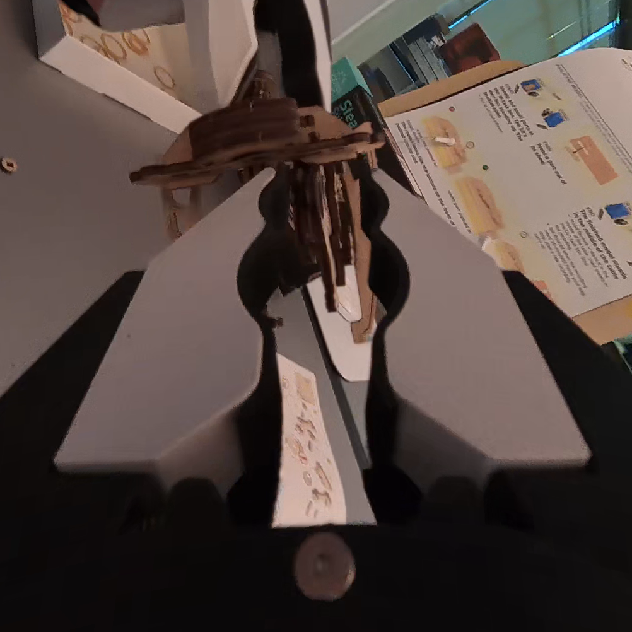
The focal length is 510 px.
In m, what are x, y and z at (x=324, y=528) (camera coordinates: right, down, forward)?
(0.001, 0.021, 0.059)

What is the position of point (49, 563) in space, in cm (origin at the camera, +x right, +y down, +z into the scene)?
(-2.8, 2.5, 6.2)

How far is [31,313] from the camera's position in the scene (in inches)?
11.37

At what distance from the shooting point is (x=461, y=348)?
8.1cm

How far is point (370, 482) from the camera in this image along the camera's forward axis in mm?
525

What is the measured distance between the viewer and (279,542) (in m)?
0.058

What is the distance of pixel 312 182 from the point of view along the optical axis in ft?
0.470

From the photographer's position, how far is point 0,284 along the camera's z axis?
0.278m

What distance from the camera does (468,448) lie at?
0.069 metres

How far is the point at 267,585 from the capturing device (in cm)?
5.6

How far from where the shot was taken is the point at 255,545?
0.058 m
